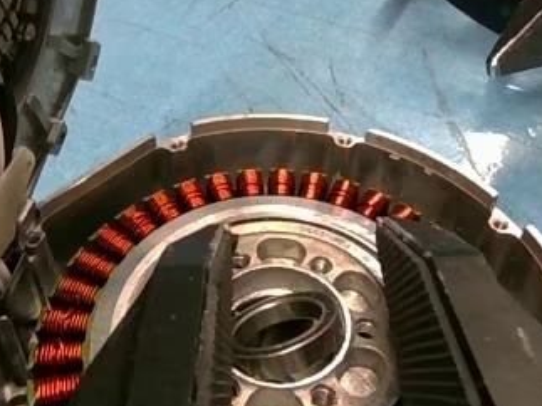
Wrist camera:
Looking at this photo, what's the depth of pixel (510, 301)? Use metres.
Depth: 0.077 m.

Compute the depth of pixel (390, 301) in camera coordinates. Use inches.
Estimated at 3.8 in.

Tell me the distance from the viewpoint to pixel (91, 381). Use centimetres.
7.0 cm.

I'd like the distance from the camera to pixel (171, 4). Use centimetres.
Around 23.2 cm.

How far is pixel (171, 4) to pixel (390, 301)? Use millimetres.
168 mm or so.

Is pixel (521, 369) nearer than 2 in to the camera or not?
nope

